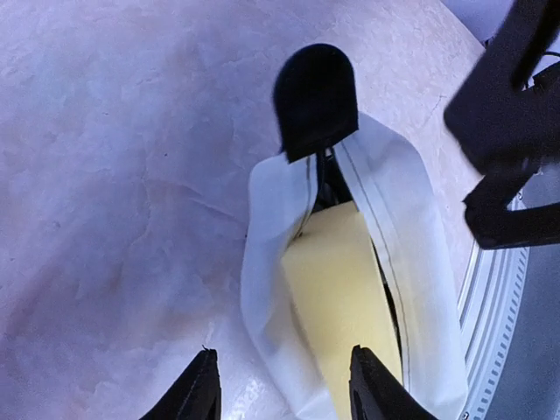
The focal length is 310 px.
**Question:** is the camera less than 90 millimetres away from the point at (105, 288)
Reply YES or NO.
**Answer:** NO

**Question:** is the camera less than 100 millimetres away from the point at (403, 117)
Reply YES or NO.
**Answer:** NO

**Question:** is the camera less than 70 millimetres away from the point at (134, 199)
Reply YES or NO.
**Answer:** NO

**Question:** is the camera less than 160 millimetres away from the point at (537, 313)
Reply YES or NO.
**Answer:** NO

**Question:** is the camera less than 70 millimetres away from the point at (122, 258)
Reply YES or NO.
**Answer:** NO

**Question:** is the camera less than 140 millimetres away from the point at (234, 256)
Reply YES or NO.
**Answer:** NO

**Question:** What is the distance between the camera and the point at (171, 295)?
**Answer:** roughly 163 millimetres

